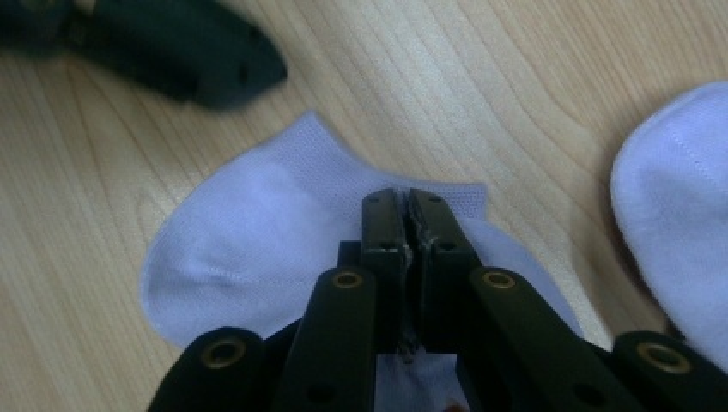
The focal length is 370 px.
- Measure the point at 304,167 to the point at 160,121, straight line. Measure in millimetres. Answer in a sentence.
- The actual distance between the point at 304,167 and the point at 160,121 is close to 49mm.
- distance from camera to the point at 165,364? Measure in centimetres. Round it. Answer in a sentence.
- The distance between the lens and the point at 165,364 is 11cm.
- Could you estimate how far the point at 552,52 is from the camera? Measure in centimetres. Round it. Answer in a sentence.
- The point at 552,52 lies at roughly 12cm from the camera.
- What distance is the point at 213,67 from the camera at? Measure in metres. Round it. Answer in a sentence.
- The point at 213,67 is at a depth of 0.08m.
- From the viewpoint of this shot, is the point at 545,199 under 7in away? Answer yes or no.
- yes
